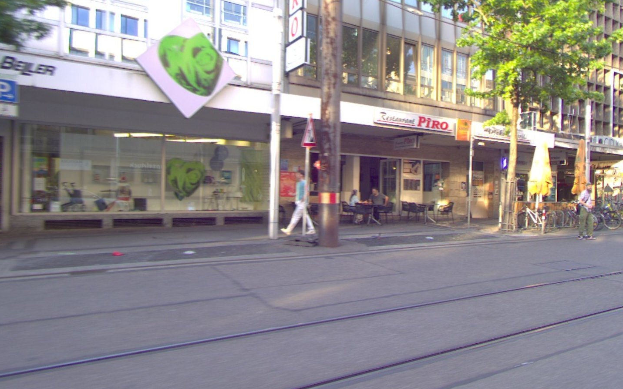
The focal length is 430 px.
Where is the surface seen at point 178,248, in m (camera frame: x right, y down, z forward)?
(-2.87, 1.12, 9.39)

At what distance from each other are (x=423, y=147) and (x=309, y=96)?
5927mm

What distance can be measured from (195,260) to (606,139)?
2473cm

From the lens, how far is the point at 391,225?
14.8 metres

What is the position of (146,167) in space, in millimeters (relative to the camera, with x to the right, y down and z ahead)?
(-5251, -825, 13897)

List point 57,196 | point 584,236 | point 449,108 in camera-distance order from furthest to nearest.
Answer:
1. point 449,108
2. point 584,236
3. point 57,196

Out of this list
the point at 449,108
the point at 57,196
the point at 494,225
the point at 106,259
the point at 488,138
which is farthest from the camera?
the point at 449,108

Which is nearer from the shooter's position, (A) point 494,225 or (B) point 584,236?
(B) point 584,236

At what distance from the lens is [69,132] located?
1277 cm

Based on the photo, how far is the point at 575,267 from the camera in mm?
8586

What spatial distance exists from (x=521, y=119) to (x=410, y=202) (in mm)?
7285

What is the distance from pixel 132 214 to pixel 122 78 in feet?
14.2

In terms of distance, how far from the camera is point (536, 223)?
15363 millimetres

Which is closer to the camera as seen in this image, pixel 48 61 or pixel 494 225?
pixel 48 61

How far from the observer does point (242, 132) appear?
47.7 feet

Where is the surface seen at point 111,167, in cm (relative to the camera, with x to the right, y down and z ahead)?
(-611, -80, 1333)

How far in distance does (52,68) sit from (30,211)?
13.7ft

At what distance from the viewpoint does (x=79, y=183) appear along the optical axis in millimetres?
12917

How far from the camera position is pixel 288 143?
49.7ft

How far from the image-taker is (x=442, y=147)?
1899 centimetres

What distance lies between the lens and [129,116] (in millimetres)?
12788

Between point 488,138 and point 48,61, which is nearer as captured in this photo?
point 48,61

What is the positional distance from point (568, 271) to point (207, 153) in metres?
11.2
